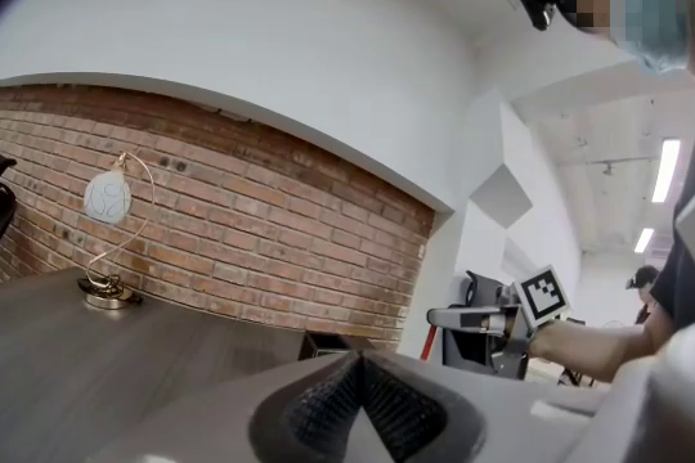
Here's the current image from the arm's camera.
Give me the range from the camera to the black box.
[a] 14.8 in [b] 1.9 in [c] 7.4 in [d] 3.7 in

a

